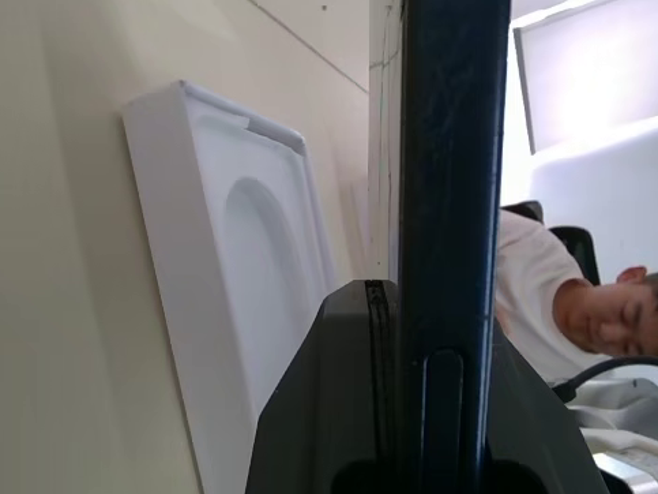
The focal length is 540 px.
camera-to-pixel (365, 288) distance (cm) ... 9.0
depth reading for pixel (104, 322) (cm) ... 14.4
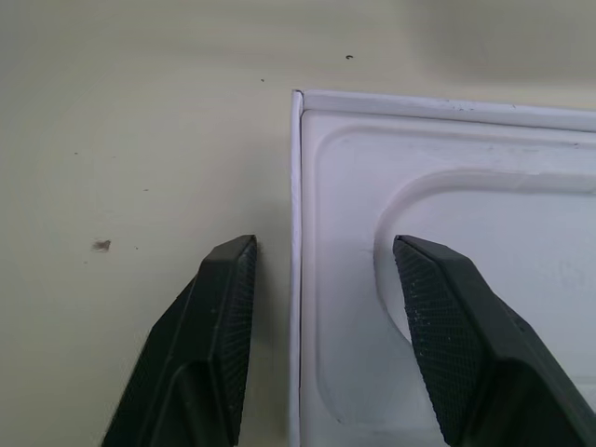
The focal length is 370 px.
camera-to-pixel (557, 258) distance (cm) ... 11.1
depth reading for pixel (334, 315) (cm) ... 9.4
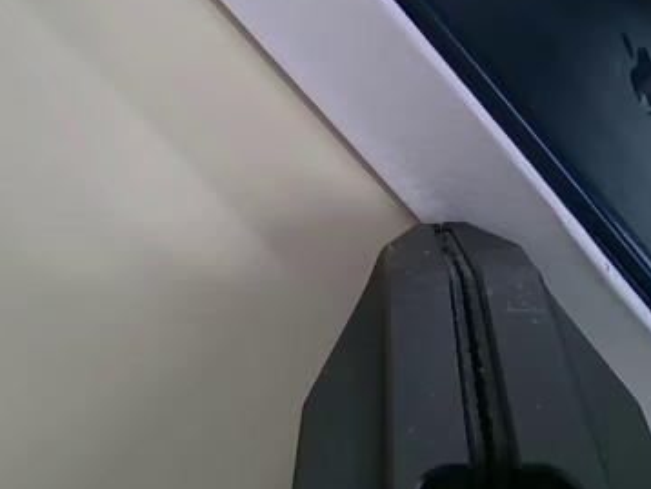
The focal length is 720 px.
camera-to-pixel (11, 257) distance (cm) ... 7.5
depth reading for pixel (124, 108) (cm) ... 8.7
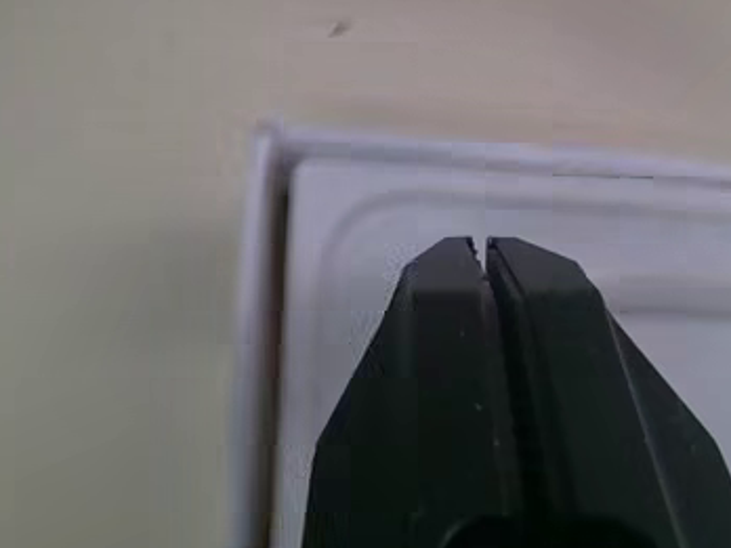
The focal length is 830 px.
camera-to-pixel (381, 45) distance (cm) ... 14.7
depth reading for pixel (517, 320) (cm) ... 7.3
